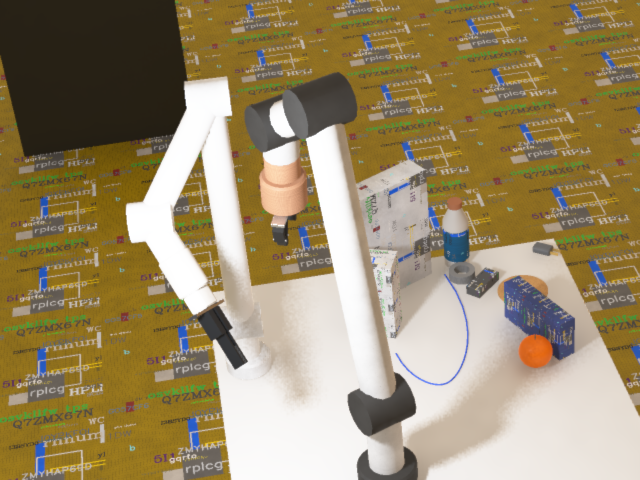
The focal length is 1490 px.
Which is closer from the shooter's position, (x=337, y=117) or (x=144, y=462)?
(x=337, y=117)

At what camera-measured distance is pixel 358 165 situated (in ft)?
15.41

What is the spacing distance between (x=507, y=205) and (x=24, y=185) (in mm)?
1542

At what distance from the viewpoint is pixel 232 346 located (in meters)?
2.52

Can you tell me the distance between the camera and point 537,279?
10.068 feet

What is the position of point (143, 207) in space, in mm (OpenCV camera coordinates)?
(-297, -55, 2510)

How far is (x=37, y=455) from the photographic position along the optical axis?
3727 millimetres

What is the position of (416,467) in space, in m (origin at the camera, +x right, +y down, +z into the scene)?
(0.169, 0.398, 2.614)

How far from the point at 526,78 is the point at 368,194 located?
2.26 m

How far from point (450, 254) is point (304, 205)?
616mm

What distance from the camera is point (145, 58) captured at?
4.78 meters

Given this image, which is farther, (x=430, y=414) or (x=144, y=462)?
(x=144, y=462)

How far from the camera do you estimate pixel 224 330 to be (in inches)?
99.05

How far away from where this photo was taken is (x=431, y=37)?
5352mm

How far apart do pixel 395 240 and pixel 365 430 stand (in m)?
0.58

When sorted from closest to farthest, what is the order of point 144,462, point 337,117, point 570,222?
1. point 337,117
2. point 144,462
3. point 570,222

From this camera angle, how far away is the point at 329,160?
2330 millimetres

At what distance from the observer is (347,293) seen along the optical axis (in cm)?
243.1

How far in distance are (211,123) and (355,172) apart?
84.33 inches

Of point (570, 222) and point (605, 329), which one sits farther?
point (570, 222)

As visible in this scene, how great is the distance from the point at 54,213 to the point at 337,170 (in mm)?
2441

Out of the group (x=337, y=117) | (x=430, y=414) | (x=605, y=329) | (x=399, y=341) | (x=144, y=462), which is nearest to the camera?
(x=337, y=117)

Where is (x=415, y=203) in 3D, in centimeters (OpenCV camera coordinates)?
(19.2, -7.3, 300.1)
